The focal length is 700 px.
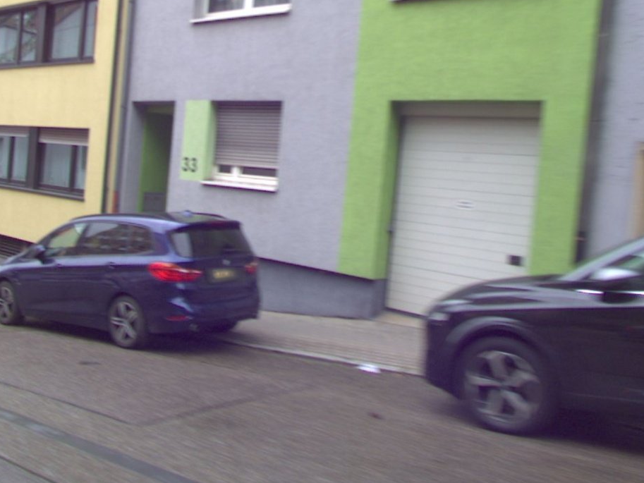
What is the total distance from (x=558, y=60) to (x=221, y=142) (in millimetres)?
5725

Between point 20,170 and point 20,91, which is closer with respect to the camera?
point 20,91

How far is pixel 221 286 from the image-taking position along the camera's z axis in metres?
8.37

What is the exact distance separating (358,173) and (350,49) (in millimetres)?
1744

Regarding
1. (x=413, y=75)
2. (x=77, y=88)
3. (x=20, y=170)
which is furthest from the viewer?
(x=20, y=170)

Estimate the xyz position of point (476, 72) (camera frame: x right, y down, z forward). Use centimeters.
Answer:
(192, -205, 886)

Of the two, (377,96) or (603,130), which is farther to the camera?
(377,96)

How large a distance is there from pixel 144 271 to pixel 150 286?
22cm

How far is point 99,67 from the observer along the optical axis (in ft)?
44.4

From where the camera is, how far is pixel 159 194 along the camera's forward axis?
13966 millimetres

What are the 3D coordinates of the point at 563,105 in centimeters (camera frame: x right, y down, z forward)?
(276, -153, 827)

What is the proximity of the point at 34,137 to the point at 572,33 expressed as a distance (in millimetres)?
11964

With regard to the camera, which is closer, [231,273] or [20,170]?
[231,273]

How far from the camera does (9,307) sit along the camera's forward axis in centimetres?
984

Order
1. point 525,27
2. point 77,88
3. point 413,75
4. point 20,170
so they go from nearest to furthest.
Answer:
point 525,27 < point 413,75 < point 77,88 < point 20,170

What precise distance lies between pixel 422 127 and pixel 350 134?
102cm

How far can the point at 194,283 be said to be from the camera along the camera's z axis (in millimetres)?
8103

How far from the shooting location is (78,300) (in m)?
8.87

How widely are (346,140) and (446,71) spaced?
1726mm

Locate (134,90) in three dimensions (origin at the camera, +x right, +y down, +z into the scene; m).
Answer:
(-3.56, -2.78, 12.98)

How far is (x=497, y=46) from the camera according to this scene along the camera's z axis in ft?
28.5

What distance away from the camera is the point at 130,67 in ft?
42.7

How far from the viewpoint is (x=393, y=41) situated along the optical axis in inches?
376
